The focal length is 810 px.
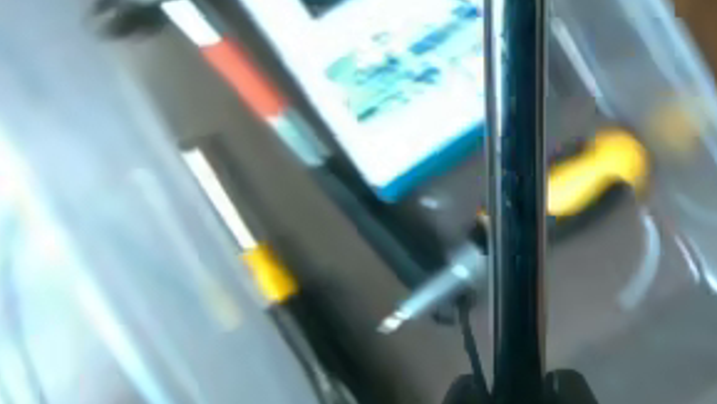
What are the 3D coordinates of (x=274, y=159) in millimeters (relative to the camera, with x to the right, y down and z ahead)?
(-32, -18, 338)

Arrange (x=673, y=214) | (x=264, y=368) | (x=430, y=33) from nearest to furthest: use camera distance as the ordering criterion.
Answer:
(x=430, y=33)
(x=673, y=214)
(x=264, y=368)

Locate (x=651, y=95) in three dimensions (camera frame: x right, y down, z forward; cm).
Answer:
(12.2, -4.4, 31.9)

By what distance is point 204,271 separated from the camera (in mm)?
345

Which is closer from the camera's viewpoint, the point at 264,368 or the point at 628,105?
the point at 628,105

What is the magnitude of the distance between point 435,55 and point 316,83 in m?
0.05

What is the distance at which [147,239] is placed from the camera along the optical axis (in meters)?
0.35

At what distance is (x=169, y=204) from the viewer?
34.4 centimetres

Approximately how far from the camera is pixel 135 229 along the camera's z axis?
0.35m

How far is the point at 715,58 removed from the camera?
1.035ft

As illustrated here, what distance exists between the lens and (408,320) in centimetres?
33.8

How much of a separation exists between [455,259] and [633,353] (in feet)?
0.28

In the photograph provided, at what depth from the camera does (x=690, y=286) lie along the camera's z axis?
326mm

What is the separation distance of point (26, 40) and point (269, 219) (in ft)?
0.39

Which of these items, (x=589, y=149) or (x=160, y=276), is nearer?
(x=589, y=149)

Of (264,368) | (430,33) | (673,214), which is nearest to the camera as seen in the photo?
(430,33)

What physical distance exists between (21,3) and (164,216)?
0.333 feet

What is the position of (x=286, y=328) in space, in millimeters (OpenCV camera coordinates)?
(-26, 49, 330)

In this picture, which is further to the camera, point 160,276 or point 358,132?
point 160,276

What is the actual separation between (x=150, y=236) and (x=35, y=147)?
0.06 m

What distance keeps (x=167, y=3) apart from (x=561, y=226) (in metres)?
0.18

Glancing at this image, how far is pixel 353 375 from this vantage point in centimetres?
33.5

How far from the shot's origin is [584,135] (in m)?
0.32
